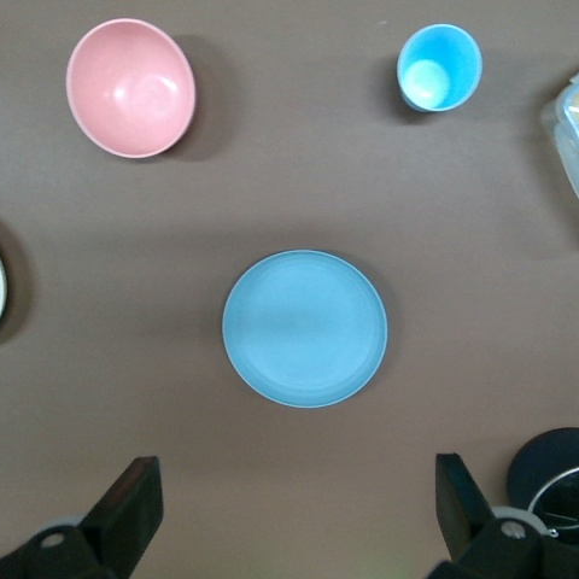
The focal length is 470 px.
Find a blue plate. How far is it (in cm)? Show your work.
Pixel: (303, 327)
Endpoints: (222, 329), (387, 329)
Size in the image = 387 - 222 = 165 px
Physical size ≈ 20.5 cm
Depth = focal length · physical size / size in the image = 470 · 20.5 / 165 = 58.4 cm
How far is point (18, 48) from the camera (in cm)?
52.9
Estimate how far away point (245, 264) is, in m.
0.57
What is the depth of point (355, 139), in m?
0.54
